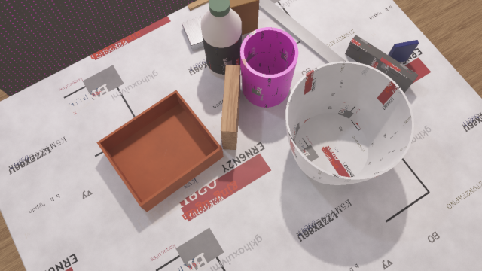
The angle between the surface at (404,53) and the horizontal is 90 deg.
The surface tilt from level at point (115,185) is 0 deg.
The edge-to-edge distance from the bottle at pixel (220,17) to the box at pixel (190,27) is 1.3 centimeters.
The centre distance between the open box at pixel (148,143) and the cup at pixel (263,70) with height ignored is 21.1 centimeters.
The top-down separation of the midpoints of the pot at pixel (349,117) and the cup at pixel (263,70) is 15.6 centimeters.
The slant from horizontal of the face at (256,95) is 89 deg.
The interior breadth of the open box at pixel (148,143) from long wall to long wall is 11.8 centimeters.
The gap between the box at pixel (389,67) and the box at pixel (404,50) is 0.9 centimeters.
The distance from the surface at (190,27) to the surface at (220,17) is 16.5 centimeters.
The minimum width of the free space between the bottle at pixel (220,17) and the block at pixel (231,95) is 2.2 centimeters.
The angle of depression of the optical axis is 70 deg.
